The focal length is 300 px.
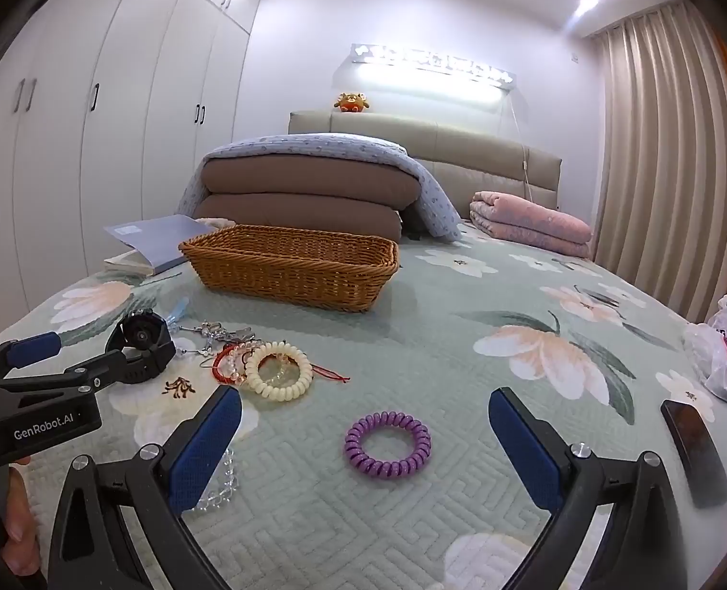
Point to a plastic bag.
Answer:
(723, 354)

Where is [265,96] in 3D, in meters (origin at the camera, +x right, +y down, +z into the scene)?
(-0.734, -1.481, 1.742)

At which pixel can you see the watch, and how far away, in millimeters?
[141,344], 205 millimeters

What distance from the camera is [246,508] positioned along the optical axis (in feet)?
0.38

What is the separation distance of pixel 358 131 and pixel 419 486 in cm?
189.6

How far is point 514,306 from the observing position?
43.2 centimetres

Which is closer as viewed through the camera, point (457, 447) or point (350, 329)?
point (457, 447)

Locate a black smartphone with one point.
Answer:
(694, 450)

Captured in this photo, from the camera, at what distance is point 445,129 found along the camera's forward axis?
162.6 cm

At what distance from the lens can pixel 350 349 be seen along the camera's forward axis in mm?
278

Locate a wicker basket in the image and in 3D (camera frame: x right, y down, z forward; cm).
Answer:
(292, 268), at (-7.7, -2.9, 31.4)

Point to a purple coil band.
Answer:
(353,447)

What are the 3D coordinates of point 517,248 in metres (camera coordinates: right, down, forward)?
(0.626, -0.193, 1.075)

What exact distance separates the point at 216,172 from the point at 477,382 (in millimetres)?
828

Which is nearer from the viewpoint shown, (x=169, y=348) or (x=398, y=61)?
(x=169, y=348)

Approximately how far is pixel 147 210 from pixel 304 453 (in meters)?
1.58

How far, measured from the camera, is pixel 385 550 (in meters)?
0.10

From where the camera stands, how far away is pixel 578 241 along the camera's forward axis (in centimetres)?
120.2

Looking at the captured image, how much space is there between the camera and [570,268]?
3.000ft

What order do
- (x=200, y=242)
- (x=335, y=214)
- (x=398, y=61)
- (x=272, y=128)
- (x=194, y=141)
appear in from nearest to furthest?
1. (x=200, y=242)
2. (x=335, y=214)
3. (x=194, y=141)
4. (x=398, y=61)
5. (x=272, y=128)

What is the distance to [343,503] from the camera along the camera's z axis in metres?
0.13

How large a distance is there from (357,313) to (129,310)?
11.65 inches

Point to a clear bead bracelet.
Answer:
[220, 488]
